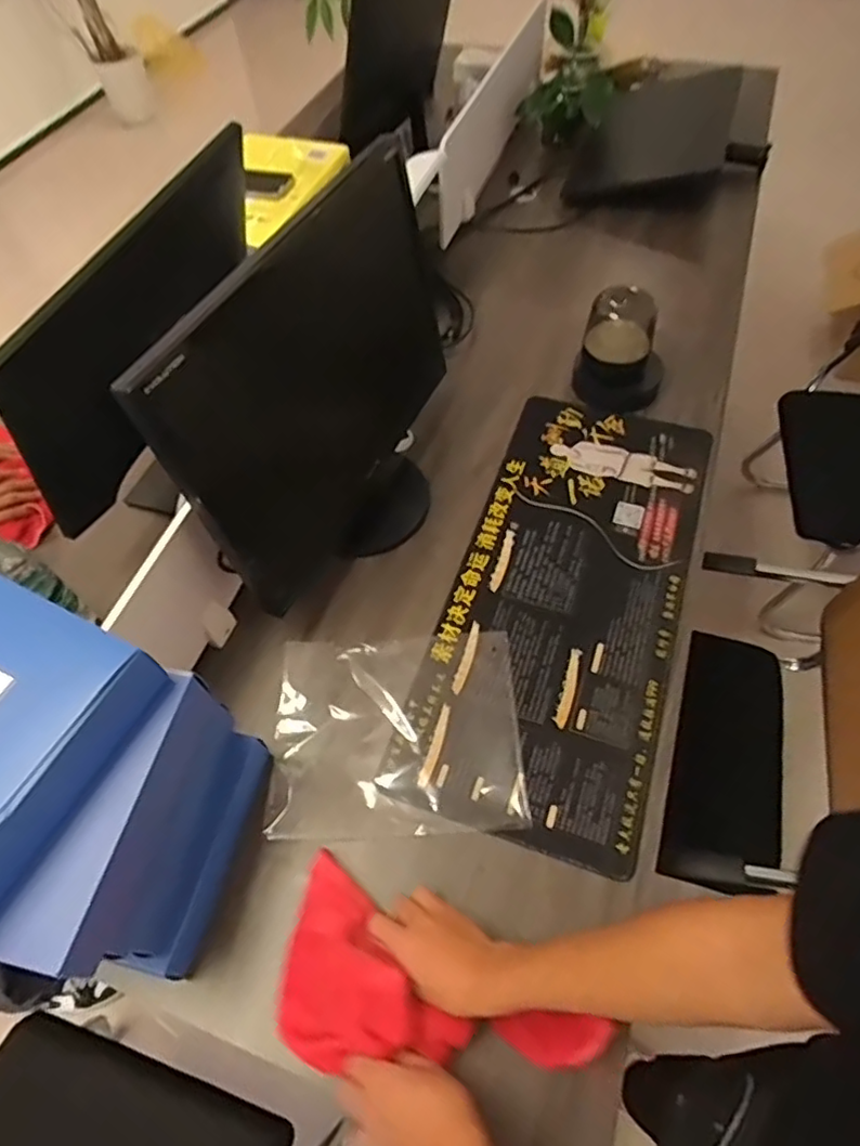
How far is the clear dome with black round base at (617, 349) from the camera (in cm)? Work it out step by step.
Endpoints: (619, 285), (618, 414)
Actual size ≈ 20.1 cm
Apparent size = √((619 − 618)² + (414 − 285)²) = 129 px
Focal length ≈ 650 px
Depth = focal length × actual size ÷ apparent size = 650 × 20.1 ÷ 129 = 101.3 cm
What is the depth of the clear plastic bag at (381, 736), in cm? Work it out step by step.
Endpoints: (270, 748), (521, 748)
Actual size ≈ 29.6 cm
Apparent size = 521 − 270 = 251 px
Depth = focal length × actual size ÷ apparent size = 650 × 29.6 ÷ 251 = 76.7 cm
